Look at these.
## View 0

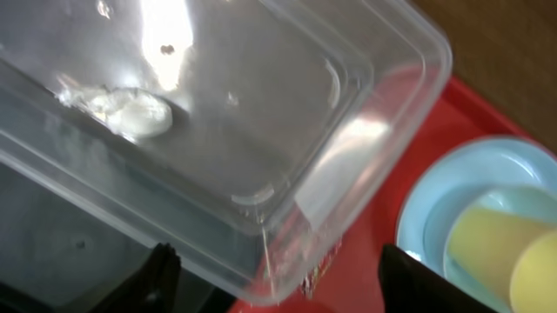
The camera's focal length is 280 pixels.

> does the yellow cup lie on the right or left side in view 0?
Right
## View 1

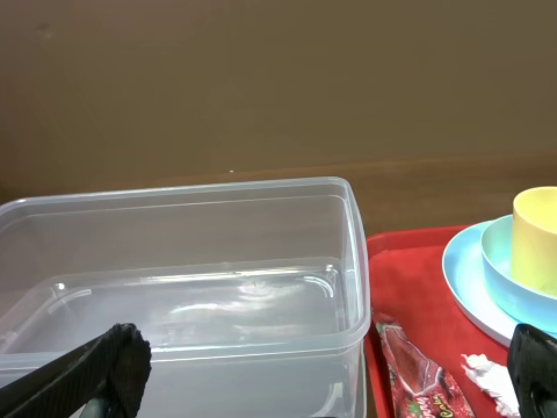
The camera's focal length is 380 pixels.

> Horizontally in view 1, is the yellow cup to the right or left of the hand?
Right
